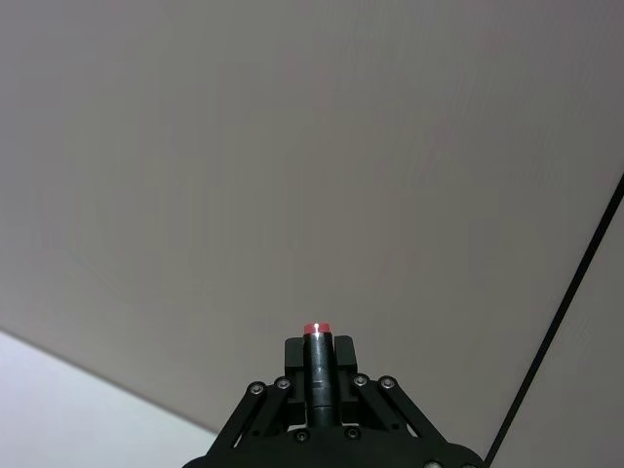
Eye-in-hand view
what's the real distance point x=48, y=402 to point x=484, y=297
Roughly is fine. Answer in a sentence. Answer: In the real scene, point x=48, y=402 and point x=484, y=297 are separated by 38 cm, point to point.
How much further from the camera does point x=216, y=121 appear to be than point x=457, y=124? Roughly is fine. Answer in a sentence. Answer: The camera's distance to point x=216, y=121 is greater than its distance to point x=457, y=124 by 5 cm.
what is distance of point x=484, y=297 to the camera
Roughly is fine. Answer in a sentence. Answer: The estimated depth of point x=484, y=297 from the camera is 21 cm.
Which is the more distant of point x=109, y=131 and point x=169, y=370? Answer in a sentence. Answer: Given point x=109, y=131 and point x=169, y=370, the farther one from the lens is point x=169, y=370.
